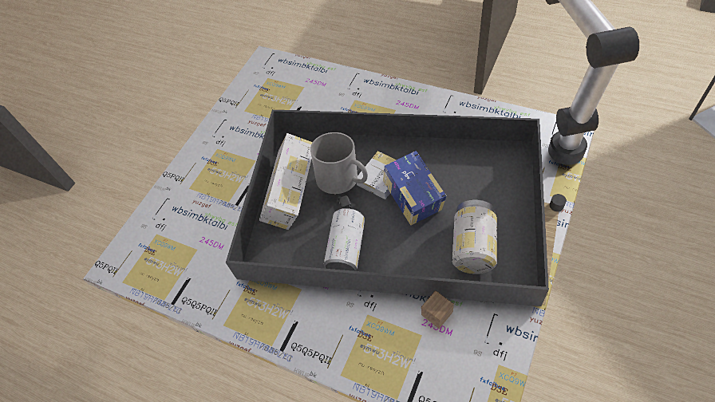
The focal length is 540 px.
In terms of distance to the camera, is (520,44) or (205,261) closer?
(205,261)

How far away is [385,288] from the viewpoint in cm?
103.7

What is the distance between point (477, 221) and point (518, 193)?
17.5cm

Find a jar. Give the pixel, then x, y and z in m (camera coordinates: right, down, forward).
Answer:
(475, 237), at (0.219, 0.068, 1.005)

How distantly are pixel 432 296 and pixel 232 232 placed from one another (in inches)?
18.05

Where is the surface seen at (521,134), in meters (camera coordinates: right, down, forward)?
(0.365, -0.148, 1.201)

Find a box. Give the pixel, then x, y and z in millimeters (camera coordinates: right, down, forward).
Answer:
(413, 187), at (113, -26, 1082)

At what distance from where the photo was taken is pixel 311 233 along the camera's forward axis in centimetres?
114.4

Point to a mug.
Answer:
(338, 171)

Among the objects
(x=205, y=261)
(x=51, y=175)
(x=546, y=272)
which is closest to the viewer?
(x=546, y=272)

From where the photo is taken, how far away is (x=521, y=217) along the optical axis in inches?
43.77

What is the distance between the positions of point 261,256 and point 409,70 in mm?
1704

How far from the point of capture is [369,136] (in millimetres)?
1274

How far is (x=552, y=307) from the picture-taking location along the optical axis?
187.3 centimetres

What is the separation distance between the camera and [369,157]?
1240 mm

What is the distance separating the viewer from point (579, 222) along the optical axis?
2.045 meters

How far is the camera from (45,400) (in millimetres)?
1881

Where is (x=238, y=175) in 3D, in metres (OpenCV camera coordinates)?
(-0.278, -0.060, 1.256)

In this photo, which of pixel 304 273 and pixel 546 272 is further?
pixel 304 273

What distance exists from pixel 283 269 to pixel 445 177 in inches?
16.24
